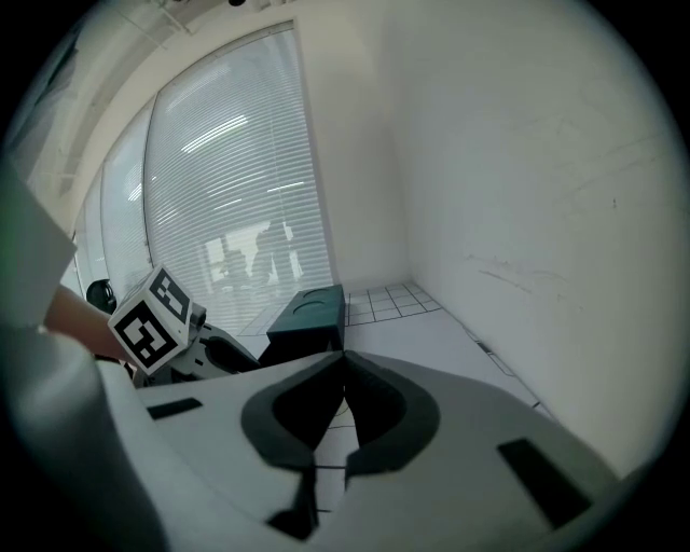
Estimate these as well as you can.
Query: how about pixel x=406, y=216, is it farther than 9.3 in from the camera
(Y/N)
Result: Y
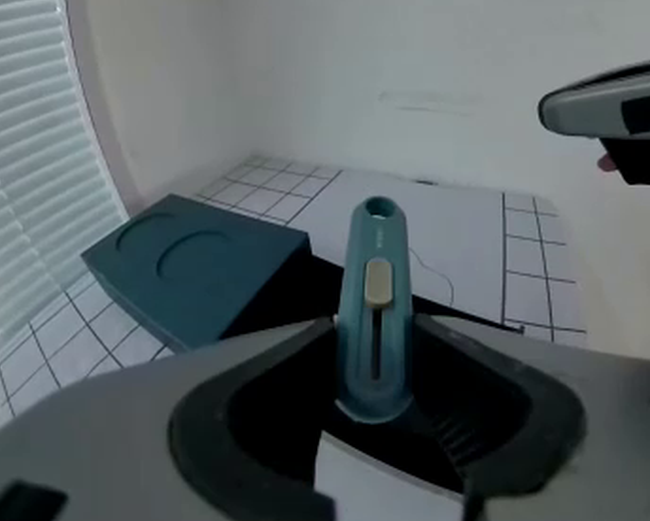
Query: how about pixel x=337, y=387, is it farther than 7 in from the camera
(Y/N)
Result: N
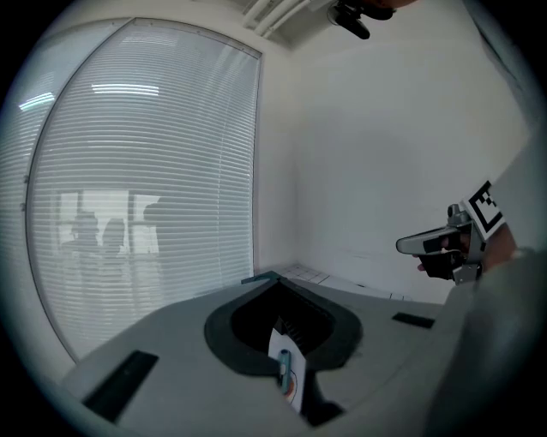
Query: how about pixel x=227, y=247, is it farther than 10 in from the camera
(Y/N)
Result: Y
